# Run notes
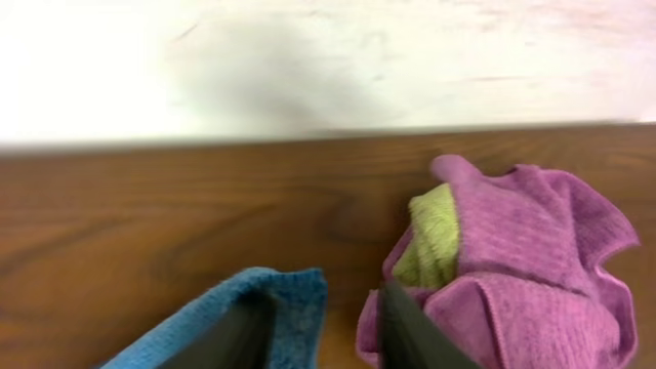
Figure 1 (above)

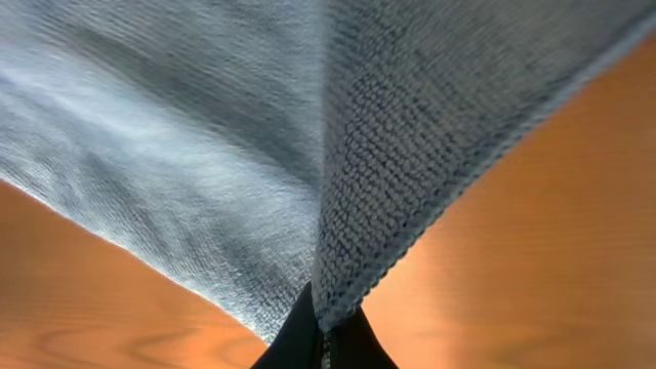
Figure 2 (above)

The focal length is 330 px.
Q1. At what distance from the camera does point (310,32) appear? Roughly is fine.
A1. 14 cm

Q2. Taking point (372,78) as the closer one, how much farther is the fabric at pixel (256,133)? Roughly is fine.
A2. 3 cm

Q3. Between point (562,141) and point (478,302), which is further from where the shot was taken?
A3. point (478,302)

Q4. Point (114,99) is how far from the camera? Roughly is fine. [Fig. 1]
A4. 27 cm

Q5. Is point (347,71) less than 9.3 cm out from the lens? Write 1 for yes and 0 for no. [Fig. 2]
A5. 0

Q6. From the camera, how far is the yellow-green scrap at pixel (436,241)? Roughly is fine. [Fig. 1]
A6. 23 cm

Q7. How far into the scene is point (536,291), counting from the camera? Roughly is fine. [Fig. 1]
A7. 21 cm

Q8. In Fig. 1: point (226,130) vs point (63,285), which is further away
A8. point (226,130)

